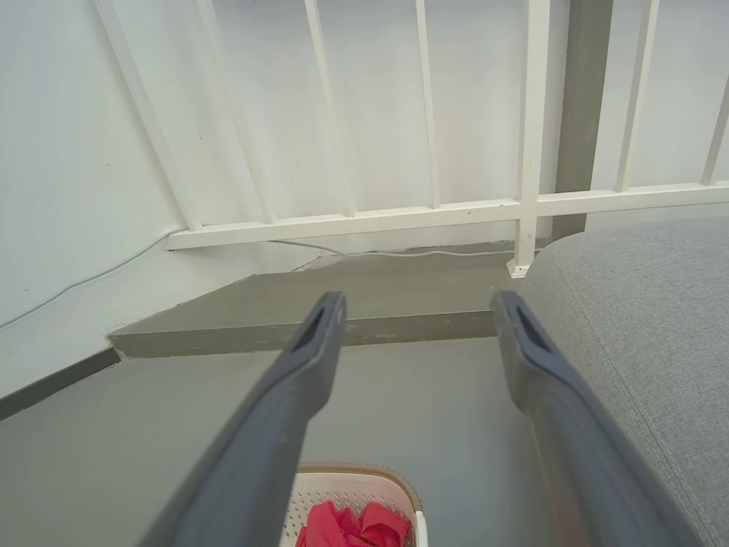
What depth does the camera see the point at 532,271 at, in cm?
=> 50.5
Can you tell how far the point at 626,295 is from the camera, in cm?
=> 34.3
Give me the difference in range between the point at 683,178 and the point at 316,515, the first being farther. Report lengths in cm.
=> 33.4
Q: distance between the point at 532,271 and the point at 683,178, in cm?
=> 60.6
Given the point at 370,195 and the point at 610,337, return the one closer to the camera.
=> point at 610,337
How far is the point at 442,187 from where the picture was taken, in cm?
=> 103.2
